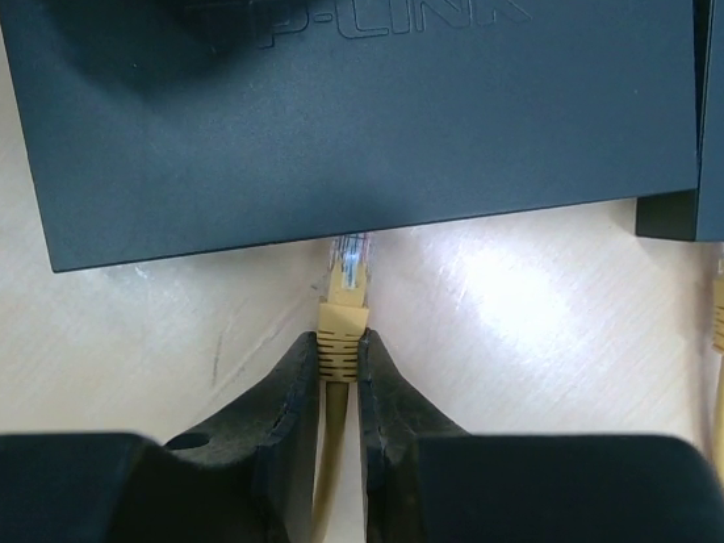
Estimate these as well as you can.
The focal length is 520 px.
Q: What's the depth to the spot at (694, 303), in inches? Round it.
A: About 6 inches from the camera.
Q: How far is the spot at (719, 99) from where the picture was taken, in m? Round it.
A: I'd say 0.13 meters.
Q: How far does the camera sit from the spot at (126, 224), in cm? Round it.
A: I'd estimate 12 centimeters.
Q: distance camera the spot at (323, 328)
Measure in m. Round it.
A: The spot at (323, 328) sits about 0.14 meters away.
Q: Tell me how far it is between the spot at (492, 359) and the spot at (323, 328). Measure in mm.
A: Just about 54 millimeters.
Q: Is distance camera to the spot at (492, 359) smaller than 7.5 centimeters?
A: no
